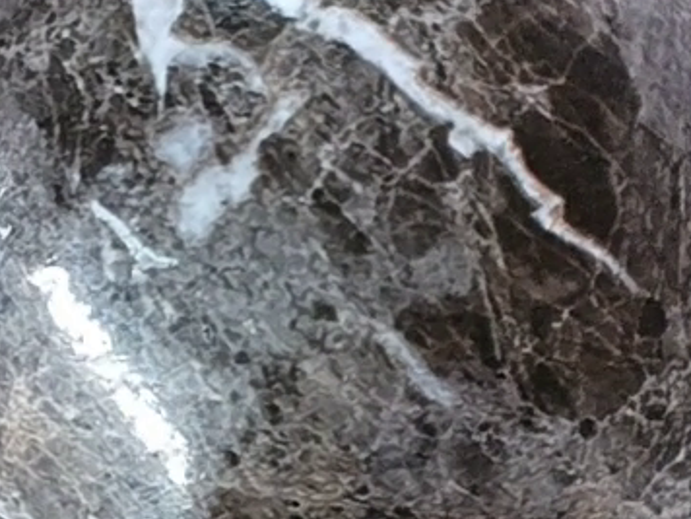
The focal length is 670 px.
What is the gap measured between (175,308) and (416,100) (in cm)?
4.9

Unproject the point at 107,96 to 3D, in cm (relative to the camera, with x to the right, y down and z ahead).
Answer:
(-3.7, -2.6, 9.9)

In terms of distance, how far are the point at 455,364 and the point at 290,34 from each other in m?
0.057

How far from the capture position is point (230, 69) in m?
0.098

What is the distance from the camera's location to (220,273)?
0.101 m

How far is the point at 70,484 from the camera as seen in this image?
10.5 cm

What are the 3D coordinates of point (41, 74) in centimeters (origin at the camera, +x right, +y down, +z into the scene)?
(-4.9, -3.1, 9.8)

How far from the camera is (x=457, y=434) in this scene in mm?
104

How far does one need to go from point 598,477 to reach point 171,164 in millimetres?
87

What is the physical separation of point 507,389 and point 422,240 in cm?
2.8

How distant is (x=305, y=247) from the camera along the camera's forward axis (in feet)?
0.331

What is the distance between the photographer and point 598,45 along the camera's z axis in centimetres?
9.8

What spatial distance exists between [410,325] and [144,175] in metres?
0.047

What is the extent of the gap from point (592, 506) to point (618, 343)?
2.9 centimetres

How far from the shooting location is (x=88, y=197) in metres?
0.100

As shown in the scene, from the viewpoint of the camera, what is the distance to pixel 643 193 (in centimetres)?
10.0

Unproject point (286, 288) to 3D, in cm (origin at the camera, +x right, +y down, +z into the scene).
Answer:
(-0.9, 0.4, 10.2)

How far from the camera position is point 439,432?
10.4 cm
